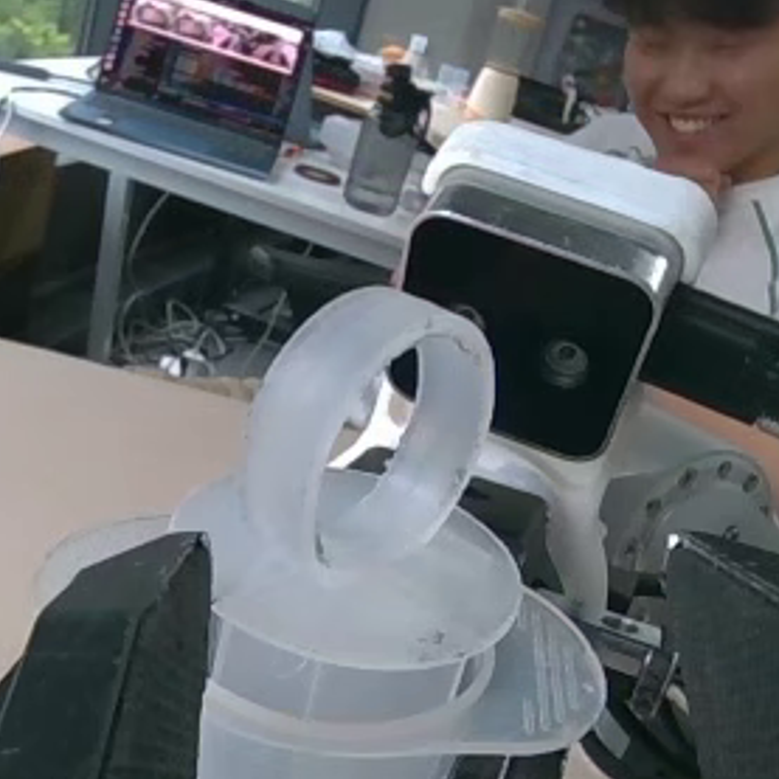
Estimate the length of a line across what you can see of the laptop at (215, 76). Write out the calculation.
Actual size ≈ 26.0 cm
Edges: (110, 43), (292, 101)
Size in the image = √((292 − 110)² + (101 − 43)²) = 191 px
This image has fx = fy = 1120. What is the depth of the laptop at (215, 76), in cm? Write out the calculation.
Depth = focal length × actual size ÷ size in the image = 1120 × 26.0 ÷ 191 = 152.5 cm
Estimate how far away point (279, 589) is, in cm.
12.9
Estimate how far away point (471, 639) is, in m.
0.136
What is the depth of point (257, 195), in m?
1.400
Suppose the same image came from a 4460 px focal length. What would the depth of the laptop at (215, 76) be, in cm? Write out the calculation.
Depth = focal length × actual size ÷ size in the image = 4460 × 26.0 ÷ 191 = 607.1 cm
